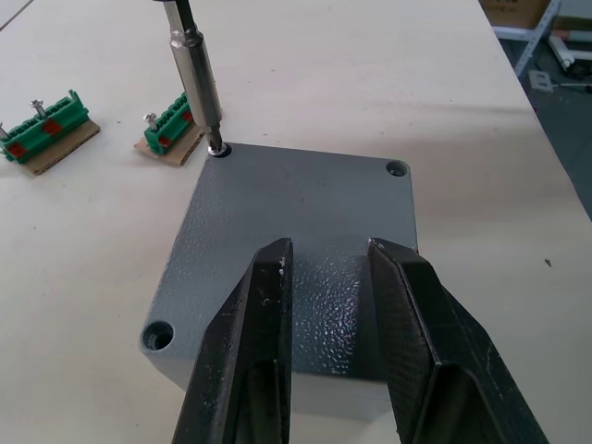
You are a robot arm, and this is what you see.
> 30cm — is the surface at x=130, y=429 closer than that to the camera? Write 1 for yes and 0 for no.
1
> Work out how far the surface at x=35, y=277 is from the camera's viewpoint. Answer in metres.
0.157m.
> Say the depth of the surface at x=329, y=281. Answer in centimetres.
10.0cm.
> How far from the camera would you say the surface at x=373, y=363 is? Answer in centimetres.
8.7cm.
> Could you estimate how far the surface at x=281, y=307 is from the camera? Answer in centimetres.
6.8cm.
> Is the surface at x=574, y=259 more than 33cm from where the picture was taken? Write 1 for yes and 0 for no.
0
